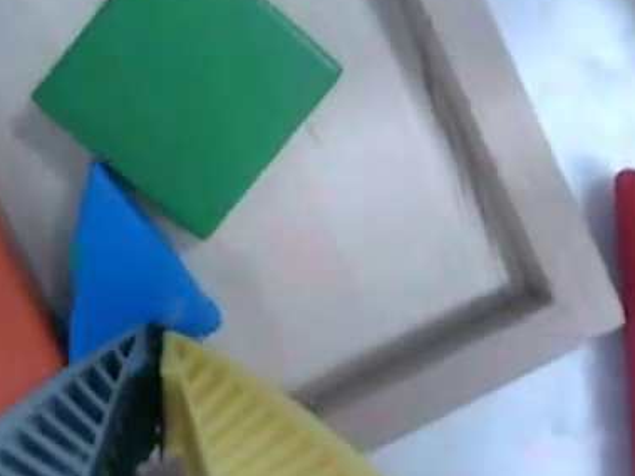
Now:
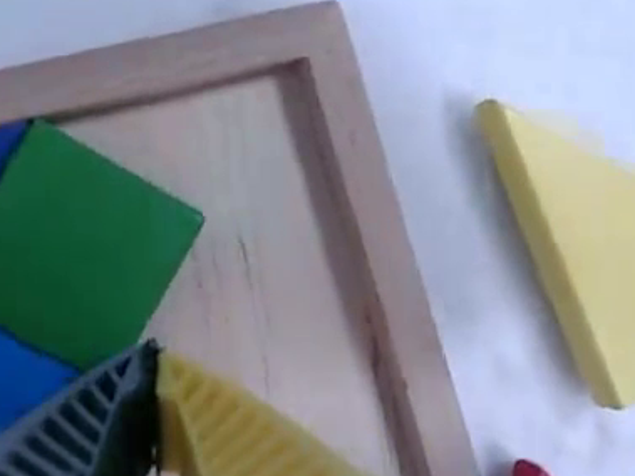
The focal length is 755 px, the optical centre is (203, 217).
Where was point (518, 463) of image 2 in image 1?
[620, 174]
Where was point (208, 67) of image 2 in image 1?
out of view
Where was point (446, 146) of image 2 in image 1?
out of view
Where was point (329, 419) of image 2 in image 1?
[385, 162]
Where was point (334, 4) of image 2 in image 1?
out of view
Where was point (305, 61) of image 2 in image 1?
out of view
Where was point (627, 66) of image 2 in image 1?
out of view
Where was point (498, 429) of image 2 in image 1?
[591, 140]
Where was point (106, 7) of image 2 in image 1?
out of view
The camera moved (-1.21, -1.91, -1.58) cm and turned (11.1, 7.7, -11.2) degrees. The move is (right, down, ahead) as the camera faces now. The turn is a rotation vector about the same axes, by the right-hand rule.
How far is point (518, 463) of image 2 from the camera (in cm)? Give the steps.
In image 1: (620, 174)
Lens distortion: small
Corrected for the turn = (620, 174) rotated by (-11.1, -7.7, 11.2) degrees = (489, 387)
Shift in y = 387 − 463 = -76 px
Pixels from centre = 387 − 217 = 170 px
Depth = (focal length × move down − pixels from centre × move ahead) / shift = (755 × (-1.91) − 170 × (-1.58)) / (-76) = (-1442.05 − (-268.6)) / (-76) = -1173.45 / (-76) = 15.4 cm
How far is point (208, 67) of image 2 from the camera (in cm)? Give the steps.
In image 1: out of view, so can't triangulate
Depth ≈ 14.0 cm
